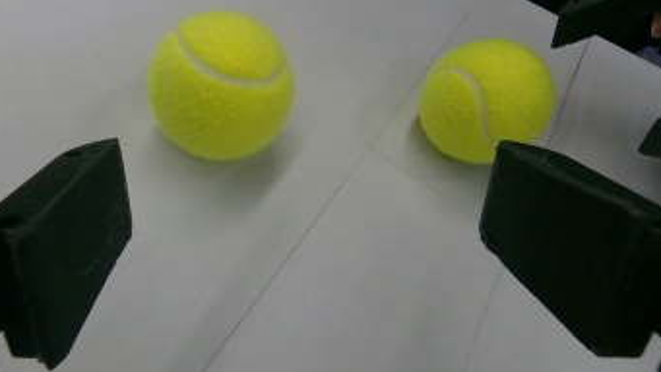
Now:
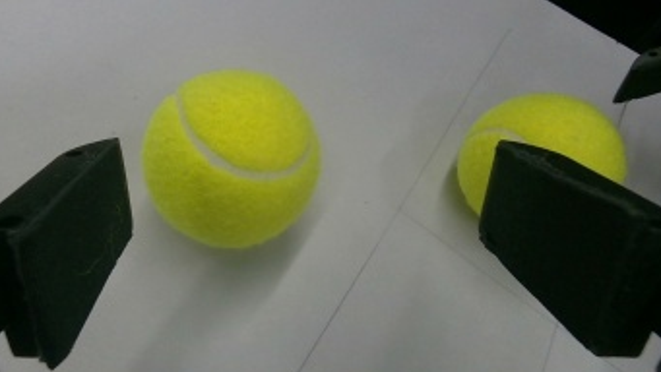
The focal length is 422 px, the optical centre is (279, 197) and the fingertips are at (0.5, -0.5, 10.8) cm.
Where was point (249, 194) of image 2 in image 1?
[233, 97]
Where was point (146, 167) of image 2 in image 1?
[151, 85]
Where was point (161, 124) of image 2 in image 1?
[163, 49]
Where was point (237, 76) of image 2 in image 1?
[224, 12]
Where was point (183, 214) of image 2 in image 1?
[180, 119]
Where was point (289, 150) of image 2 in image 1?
[266, 64]
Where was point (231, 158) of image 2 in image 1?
[218, 67]
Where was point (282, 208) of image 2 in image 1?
[260, 112]
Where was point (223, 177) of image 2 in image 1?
[213, 82]
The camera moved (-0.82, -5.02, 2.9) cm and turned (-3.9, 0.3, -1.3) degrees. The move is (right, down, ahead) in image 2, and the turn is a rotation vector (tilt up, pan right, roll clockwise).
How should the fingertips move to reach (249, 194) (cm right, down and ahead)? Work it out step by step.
Match in image 1: (233, 97)
Lens distortion: small
Without the rotation = (233, 97) rotated by (3.9, -0.3, 1.3) degrees = (233, 65)
Disparity in y = 65 - 194 = -129 px
Pixels from centre = 65 - 197 = -132 px
Depth = (focal length * move down - pixels from centre * move ahead) / disparity = (422 * (-5.02) - (-132) * 2.9) / (-129) = (-2118.44 - (-382.8)) / (-129) = -1735.64 / (-129) = 13.5 cm
Right of the camera = (x - centre x) * depth / focal length = (249 - 279) * 13.5 / 422 = -1.0 cm
Down from the camera = (y - centre y) * depth / focal length = (194 - 197) * 13.5 / 422 = -0.1 cm
Offset = (right, down, depth) - fingertips = (-1.0, -0.1, 13.5) - (0.5, -0.5, 10.8) = (-1.5, 0.4, 2.7) cm
Would closing now pinch that exact spot? no
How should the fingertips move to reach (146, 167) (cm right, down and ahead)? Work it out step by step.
Match in image 1: (151, 85)
Lens distortion: small
Without the rotation = (151, 85) rotated by (3.9, -0.3, 1.3) degrees = (149, 50)
Disparity in y = 50 - 167 = -117 px
Pixels from centre = 50 - 197 = -147 px
Depth = (focal length * move down - pixels from centre * move ahead) / disparity = (422 * (-5.02) - (-147) * 2.9) / (-117) = (-2118.44 - (-426.3)) / (-117) = -1692.14 / (-117) = 14.5 cm
Right of the camera = (x - centre x) * depth / focal length = (146 - 279) * 14.5 / 422 = -4.6 cm
Down from the camera = (y - centre y) * depth / focal length = (167 - 197) * 14.5 / 422 = -1.0 cm
Offset = (right, down, depth) - fingertips = (-4.6, -1.0, 14.5) - (0.5, -0.5, 10.8) = (-5.1, -0.5, 3.7) cm
Would closing now pinch that exact spot? no
